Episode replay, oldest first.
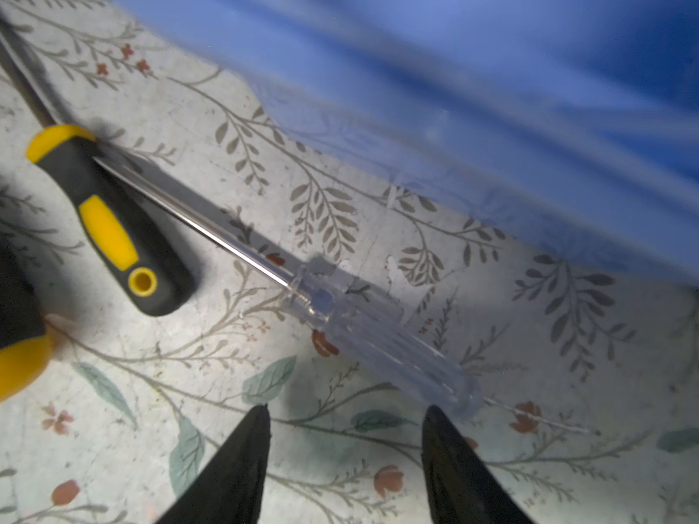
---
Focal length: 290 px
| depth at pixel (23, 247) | 0.098 metres |
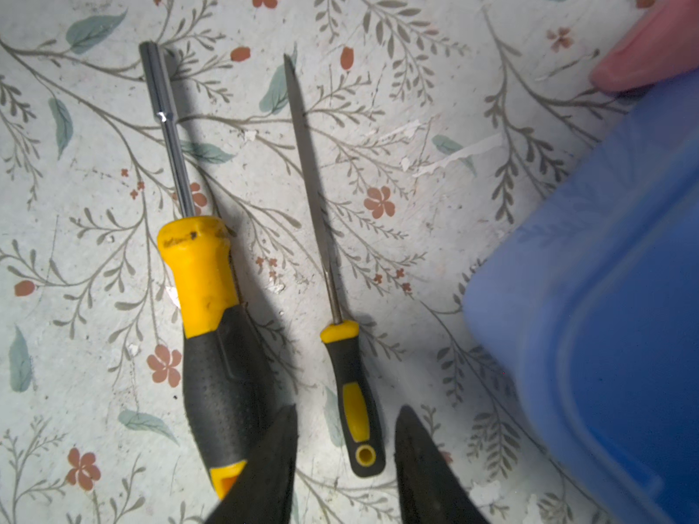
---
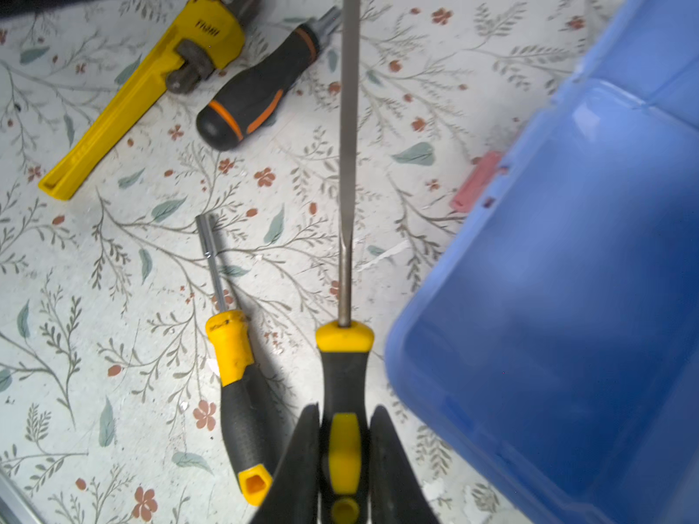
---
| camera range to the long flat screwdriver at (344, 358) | 0.085 metres |
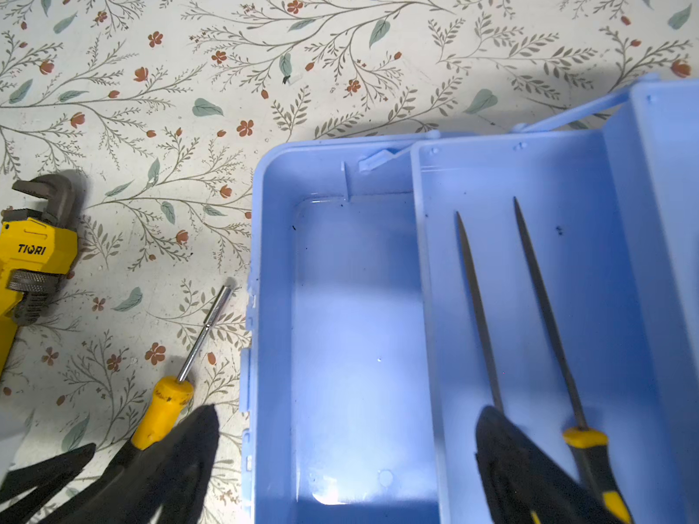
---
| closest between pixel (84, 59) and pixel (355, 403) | pixel (355, 403) |
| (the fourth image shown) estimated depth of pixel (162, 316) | 0.248 metres |
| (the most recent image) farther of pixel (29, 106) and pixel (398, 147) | pixel (29, 106) |
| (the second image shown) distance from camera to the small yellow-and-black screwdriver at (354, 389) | 0.122 metres |
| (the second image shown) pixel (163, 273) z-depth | 0.137 metres |
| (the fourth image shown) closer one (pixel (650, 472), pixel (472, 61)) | pixel (650, 472) |
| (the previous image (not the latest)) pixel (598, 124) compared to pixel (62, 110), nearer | pixel (598, 124) |
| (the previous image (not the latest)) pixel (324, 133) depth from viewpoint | 0.239 metres |
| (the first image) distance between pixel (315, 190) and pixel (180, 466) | 0.106 metres |
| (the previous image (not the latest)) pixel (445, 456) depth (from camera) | 0.188 metres |
